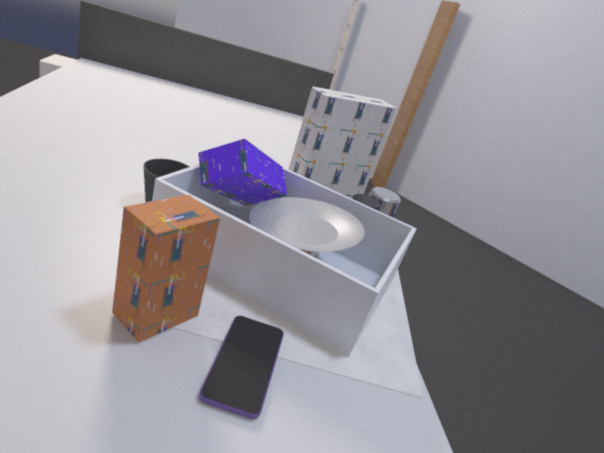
[request] What's the camera's distance to the phone near (243, 368) (cm)? Format: JSON
[reply] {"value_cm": 55.4}
[request] Estimate the real-world distance between the plate near (308, 224) and the phone near (243, 368). In cm, please. Format: JSON
[reply] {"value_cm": 29.1}
[request] What distance separates the plate near (308, 224) from the camera (cm)? Format: JSON
[reply] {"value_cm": 76.3}
[request] The box near (341, 139) — depth (cm)? Format: JSON
[reply] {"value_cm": 92.9}
[request] Compute the depth of the spot at (356, 196) in camera coordinates. In cm, please. Format: JSON
[reply] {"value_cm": 87.1}
